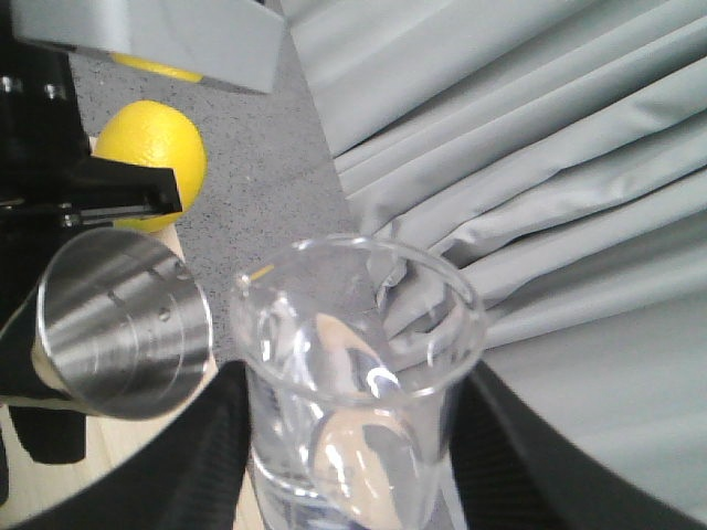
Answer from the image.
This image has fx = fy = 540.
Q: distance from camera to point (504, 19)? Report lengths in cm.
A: That's 60.1cm.
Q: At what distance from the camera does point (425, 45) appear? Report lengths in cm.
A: The camera is 64.4cm from point (425, 45).
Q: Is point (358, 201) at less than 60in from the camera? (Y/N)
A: Y
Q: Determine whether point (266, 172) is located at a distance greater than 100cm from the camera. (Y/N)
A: N
